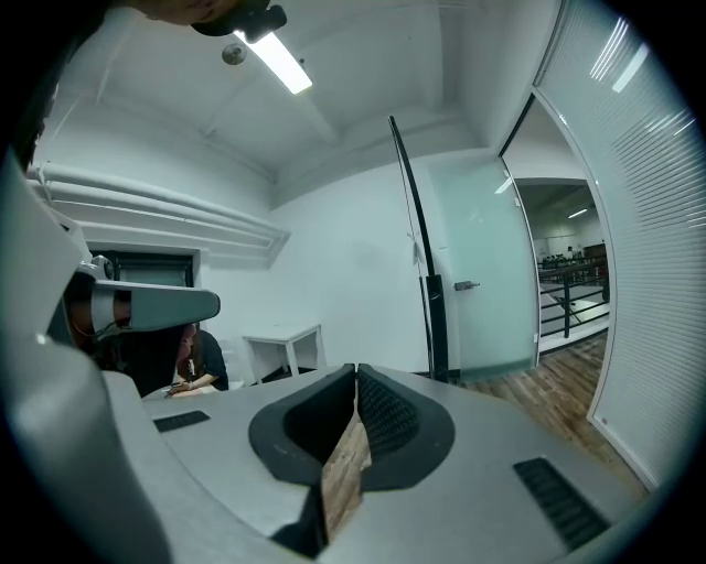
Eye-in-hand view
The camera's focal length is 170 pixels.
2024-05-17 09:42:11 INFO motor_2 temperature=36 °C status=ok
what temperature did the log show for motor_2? the log shows motor_2 at 36 °C.
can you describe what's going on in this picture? it's a fisheye view from a gripper's camera, looking out over its grey body and black fingers into a white-walled room. someone in dark clothes is sitting over on the left near a small white table. on the right there's a frosted glass door and an opening that looks out to a railing and another area.
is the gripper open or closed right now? the black fingers look closed, with their tips meeting at the far end.
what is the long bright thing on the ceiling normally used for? lighting up the room
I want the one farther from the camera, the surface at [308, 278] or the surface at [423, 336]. surface at [308, 278]
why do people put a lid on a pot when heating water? a lid keeps the heat in so the water boils faster.
